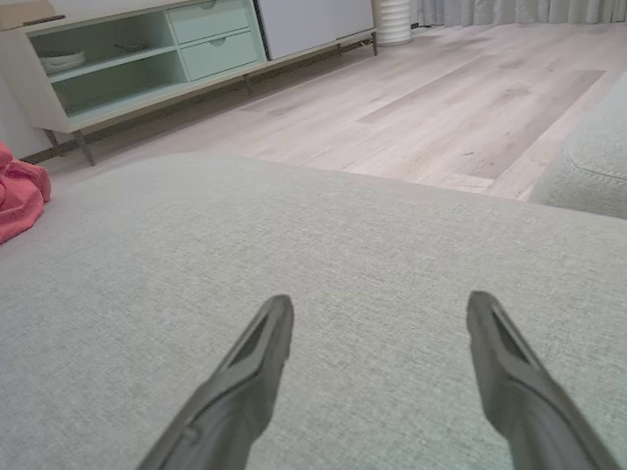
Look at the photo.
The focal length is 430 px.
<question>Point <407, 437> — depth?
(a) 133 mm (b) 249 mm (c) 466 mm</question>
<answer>a</answer>
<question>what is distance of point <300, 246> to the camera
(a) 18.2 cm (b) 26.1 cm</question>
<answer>b</answer>
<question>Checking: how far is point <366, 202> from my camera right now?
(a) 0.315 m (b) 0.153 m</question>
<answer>a</answer>
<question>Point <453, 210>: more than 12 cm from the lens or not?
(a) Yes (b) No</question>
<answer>a</answer>
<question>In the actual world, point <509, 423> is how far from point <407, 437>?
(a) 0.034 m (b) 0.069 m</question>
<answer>b</answer>
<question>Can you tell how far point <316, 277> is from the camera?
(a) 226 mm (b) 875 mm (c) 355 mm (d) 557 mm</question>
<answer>a</answer>
